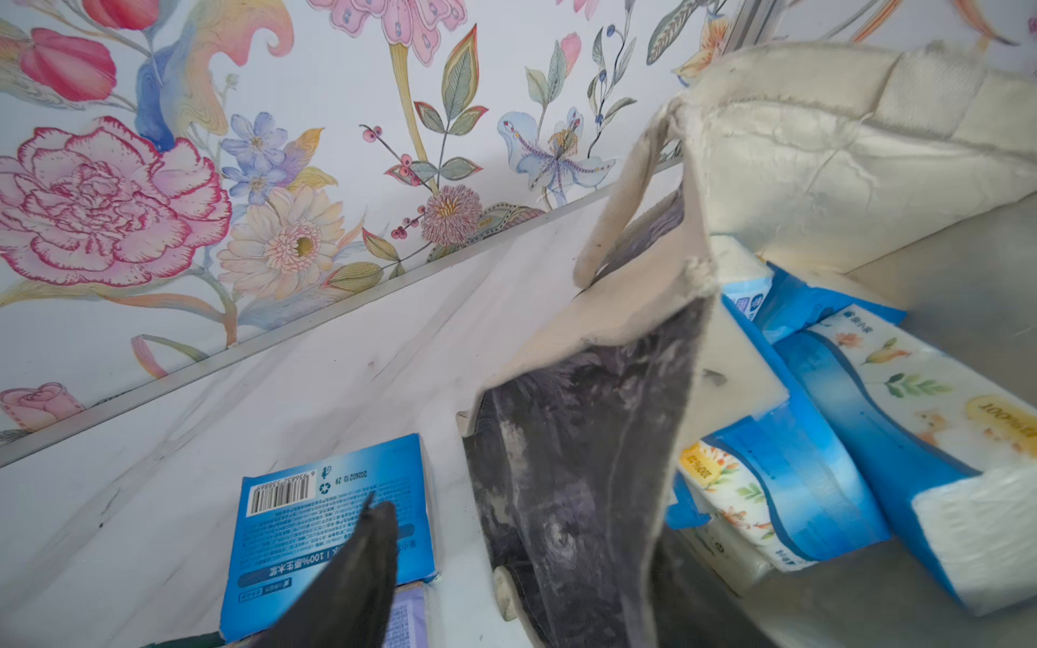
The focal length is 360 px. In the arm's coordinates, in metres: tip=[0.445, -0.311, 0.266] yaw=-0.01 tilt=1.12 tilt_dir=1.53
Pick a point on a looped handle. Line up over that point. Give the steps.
Looped handle: pixel (613, 221)
Spot straight below the gripper: (500, 580)
Error right in the picture ≈ 0.048 m
Error up in the picture ≈ 0.117 m
Picture right, in the arm's axes = (cos(yaw), sin(yaw)) = (cos(-0.01), sin(-0.01)) = (1.000, -0.010)
Picture up, in the arm's axes = (-sin(yaw), cos(yaw)) = (0.010, 1.000)
Move = error right × picture right + error up × picture up = 0.048 × (1.000, -0.010) + 0.117 × (0.010, 1.000) = (0.049, 0.117) m
New position = tip + move = (0.445, -0.311) + (0.049, 0.117) = (0.494, -0.194) m
Length of the move = √(0.049² + 0.117²) = 0.127 m
Lined up to begin with (within 0.02 m)? 0.127 ≥ 0.02, so no
